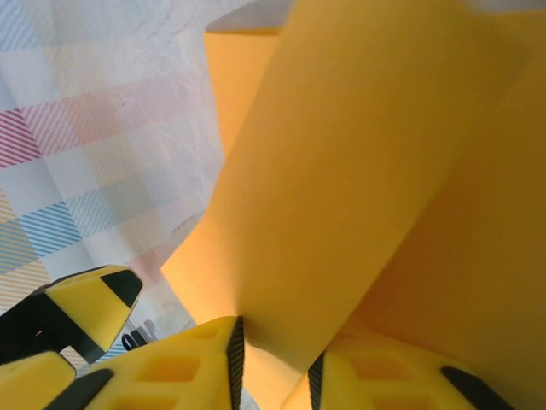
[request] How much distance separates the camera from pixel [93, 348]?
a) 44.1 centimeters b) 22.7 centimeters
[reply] b)
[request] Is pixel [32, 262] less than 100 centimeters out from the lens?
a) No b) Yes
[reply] b)
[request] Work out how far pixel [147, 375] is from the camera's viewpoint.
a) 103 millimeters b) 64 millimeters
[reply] b)
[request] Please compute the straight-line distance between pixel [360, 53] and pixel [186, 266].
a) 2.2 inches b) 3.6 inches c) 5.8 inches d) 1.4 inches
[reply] b)
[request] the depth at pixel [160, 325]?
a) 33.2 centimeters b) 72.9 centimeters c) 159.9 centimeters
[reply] a)
